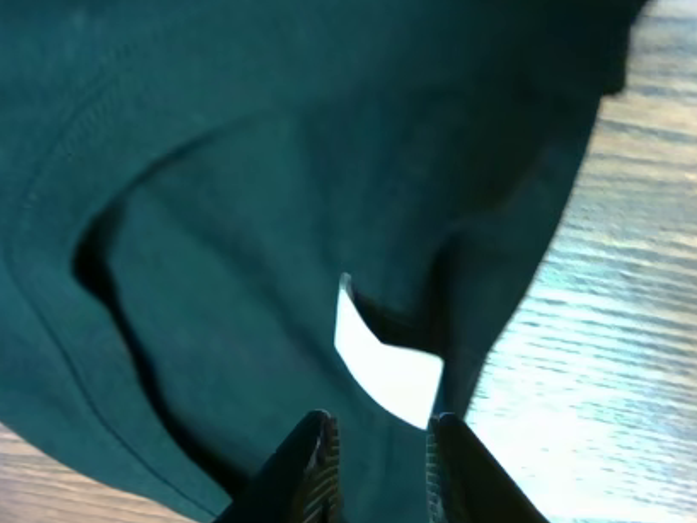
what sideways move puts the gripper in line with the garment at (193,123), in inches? left 2.4
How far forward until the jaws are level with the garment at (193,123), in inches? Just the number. 4.1
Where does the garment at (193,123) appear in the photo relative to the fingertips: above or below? above
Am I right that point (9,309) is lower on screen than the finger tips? no
